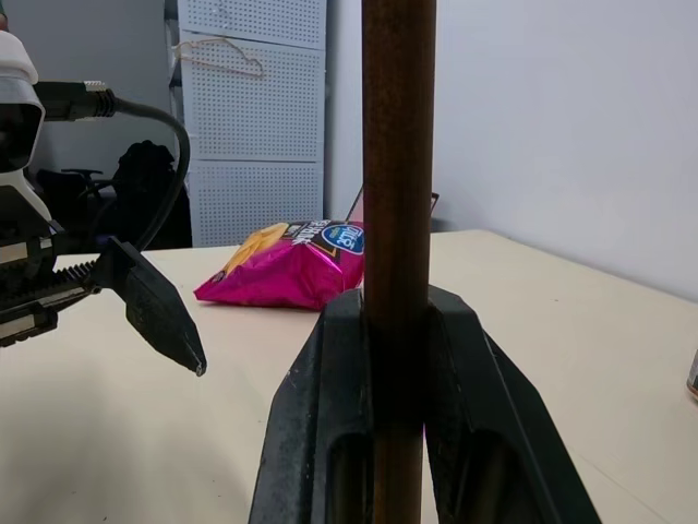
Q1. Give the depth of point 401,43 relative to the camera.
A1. around 6.5 centimeters

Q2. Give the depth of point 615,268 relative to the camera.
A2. around 64.0 centimeters

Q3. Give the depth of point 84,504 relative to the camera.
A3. around 21.3 centimeters

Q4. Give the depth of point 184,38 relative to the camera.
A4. around 130.3 centimeters

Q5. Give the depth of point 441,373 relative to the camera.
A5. around 7.1 centimeters

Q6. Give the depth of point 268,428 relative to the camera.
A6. around 6.2 centimeters

